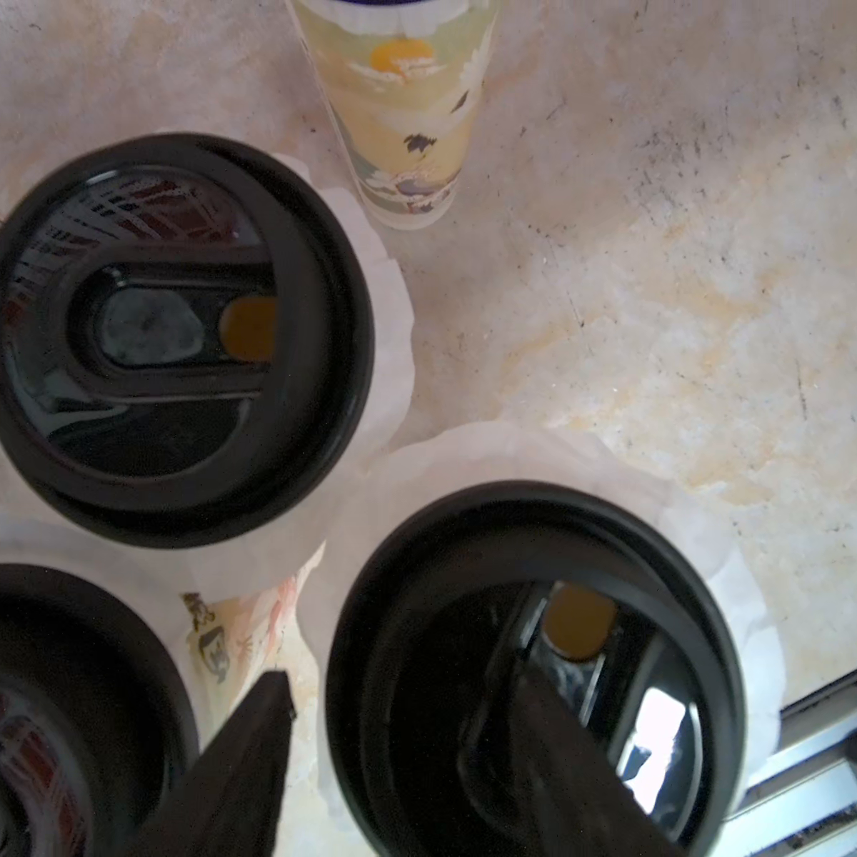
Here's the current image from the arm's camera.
To be level with the round black plastic lid near (463, 581), the gripper must still advance 0.7cm.
Laterally, the round black plastic lid near (463, 581) lies away from the gripper tips by 1.3cm to the right.
